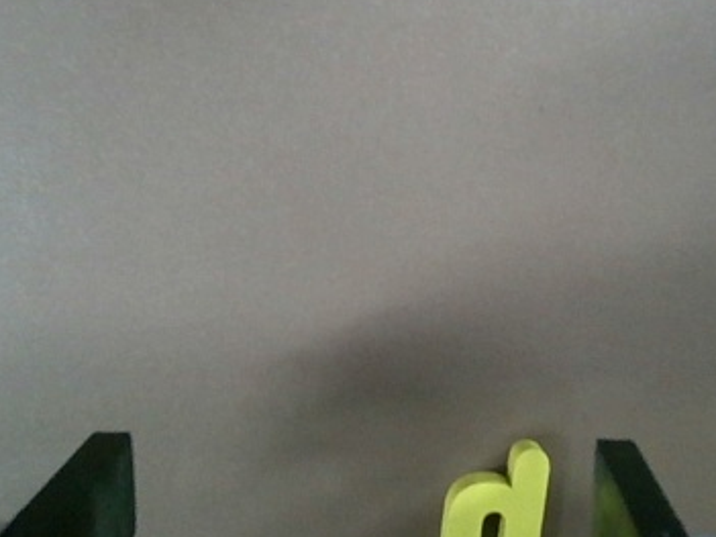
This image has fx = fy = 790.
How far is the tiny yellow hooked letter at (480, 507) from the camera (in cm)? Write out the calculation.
Real size ~ 2.5 cm
Edges: (443, 503), (546, 516)
Apparent size = sqrt((546 - 443)**2 + (516 - 503)**2) = 104 px
Depth = focal length * real size / apparent size = 790 * 2.5 / 104 = 19.0 cm
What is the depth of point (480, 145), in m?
0.191
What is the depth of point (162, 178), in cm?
18.8
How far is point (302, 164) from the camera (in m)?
0.189
